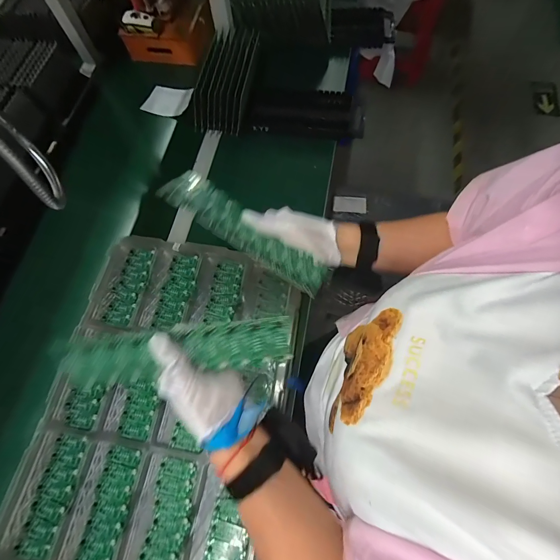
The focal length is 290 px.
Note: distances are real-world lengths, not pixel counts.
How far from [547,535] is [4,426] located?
3.267ft

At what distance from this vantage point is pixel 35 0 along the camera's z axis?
77.5 cm

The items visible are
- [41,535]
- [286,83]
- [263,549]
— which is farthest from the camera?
[286,83]

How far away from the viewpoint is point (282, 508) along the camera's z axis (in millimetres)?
266

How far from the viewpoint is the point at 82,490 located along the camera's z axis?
0.472 metres

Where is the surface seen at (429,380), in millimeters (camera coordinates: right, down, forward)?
(99, 66, 193)

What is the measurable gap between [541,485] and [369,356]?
11.9cm

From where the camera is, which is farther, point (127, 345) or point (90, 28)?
point (90, 28)

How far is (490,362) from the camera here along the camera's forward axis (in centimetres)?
17.4

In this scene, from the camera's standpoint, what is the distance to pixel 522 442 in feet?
0.475

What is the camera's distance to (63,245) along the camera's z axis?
792mm

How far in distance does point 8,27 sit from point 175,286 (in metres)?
0.871

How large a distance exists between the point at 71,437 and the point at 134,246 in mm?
363

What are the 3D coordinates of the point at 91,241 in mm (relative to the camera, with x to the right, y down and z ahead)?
(-547, -112, 848)

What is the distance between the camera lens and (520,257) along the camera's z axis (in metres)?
0.206

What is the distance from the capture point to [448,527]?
14.7 cm

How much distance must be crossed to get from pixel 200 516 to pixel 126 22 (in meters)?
1.184

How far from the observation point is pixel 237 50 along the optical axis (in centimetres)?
67.0

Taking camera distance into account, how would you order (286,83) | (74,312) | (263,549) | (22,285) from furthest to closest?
1. (286,83)
2. (74,312)
3. (22,285)
4. (263,549)

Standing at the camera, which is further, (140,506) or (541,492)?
(140,506)

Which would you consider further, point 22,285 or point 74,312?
point 74,312

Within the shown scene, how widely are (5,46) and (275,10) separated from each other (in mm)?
720

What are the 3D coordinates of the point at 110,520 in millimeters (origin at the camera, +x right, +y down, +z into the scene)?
(-260, 370, 452)
